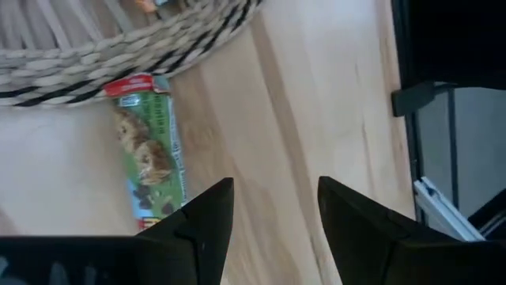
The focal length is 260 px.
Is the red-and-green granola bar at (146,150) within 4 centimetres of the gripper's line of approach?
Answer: No.
